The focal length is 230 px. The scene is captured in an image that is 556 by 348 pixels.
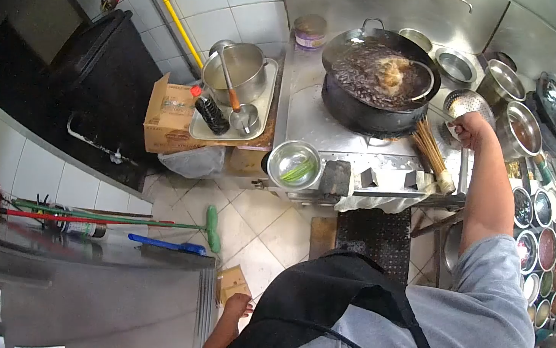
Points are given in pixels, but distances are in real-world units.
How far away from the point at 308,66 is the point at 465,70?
0.858m

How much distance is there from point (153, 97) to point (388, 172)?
3.430ft

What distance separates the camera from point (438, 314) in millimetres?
183

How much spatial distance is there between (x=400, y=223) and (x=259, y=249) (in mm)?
911

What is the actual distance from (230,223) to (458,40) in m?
1.869

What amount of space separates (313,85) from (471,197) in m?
0.817

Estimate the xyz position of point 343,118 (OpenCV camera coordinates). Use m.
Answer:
(0.240, -0.207, 0.823)

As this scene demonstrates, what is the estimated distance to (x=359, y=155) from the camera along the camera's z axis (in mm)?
808

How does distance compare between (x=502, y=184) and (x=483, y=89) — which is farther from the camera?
(x=483, y=89)

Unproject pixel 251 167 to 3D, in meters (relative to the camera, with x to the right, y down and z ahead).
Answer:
(-0.146, -0.035, 1.303)

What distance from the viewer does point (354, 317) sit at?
22.6 cm

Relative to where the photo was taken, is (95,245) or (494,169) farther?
(95,245)

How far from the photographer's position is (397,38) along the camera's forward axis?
2.527 ft

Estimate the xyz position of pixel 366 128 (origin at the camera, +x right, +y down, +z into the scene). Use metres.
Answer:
(0.323, -0.168, 0.804)

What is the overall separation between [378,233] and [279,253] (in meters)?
0.621

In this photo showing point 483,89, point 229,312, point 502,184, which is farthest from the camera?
point 483,89

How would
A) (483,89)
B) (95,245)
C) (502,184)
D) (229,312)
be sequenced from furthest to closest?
(95,245), (483,89), (229,312), (502,184)

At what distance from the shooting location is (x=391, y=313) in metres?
0.201

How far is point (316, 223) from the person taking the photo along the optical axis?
4.599ft

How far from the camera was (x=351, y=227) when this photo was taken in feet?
4.511

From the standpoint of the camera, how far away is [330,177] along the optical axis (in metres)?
0.710

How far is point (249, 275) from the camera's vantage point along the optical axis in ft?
4.350
